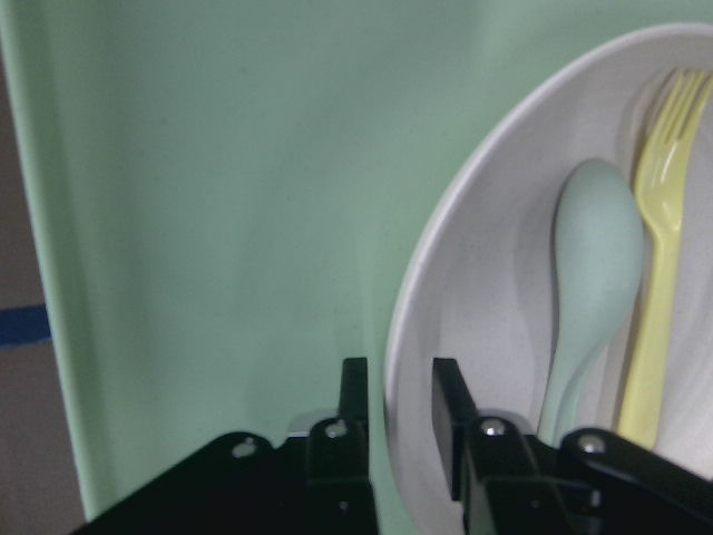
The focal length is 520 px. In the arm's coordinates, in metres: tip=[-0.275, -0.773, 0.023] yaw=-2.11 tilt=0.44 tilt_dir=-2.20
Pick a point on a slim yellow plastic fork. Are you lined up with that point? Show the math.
Slim yellow plastic fork: at (660, 181)
Where the gripper would land: (403, 392)
Error right in the image ≈ 0.102 m
Error up in the image ≈ 0.059 m
Image right, in the arm's axes = (cos(yaw), sin(yaw)) = (cos(-2.11), sin(-2.11)) = (-0.513, -0.858)
Image up, in the arm's axes = (-sin(yaw), cos(yaw)) = (0.858, -0.513)
Move = error right * image right + error up * image up = 0.102 * (-0.513, -0.858) + 0.059 * (0.858, -0.513) = (-0.002, -0.118) m
Target = tip + move = (-0.275, -0.773) + (-0.002, -0.118) = (-0.277, -0.891) m
Length of the move = sqrt((-0.002)^2 + (-0.118)^2) = 0.118 m
Lined up (within 0.02 m)? 0.118 >= 0.02, so no
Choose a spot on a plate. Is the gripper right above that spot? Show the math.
Plate: at (479, 290)
Where the gripper would land: (403, 392)
Error right in the image ≈ 0.029 m
Error up in the image ≈ 0.028 m
Image right, in the arm's axes = (cos(yaw), sin(yaw)) = (cos(-2.11), sin(-2.11)) = (-0.513, -0.858)
Image up, in the arm's axes = (-sin(yaw), cos(yaw)) = (0.858, -0.513)
Move = error right * image right + error up * image up = 0.029 * (-0.513, -0.858) + 0.028 * (0.858, -0.513) = (0.009, -0.039) m
Target = tip + move = (-0.275, -0.773) + (0.009, -0.039) = (-0.266, -0.812) m
Length of the move = sqrt(0.009^2 + (-0.039)^2) = 0.040 m
Lined up (within 0.02 m)? 0.040 >= 0.02, so no
